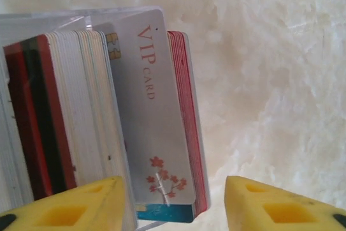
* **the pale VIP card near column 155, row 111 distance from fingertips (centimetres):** 3.0
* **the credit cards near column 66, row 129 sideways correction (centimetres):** left by 3.7
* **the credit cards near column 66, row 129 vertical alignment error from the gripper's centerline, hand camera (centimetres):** up by 2.5
